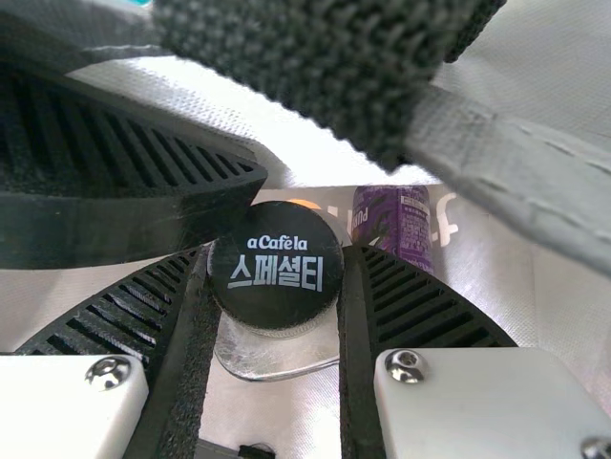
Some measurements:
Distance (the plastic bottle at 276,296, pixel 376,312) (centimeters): 3
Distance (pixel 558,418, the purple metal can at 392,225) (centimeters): 19
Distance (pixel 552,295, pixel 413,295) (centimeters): 21
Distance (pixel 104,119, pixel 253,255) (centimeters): 5
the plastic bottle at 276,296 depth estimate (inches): 4
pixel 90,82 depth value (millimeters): 84
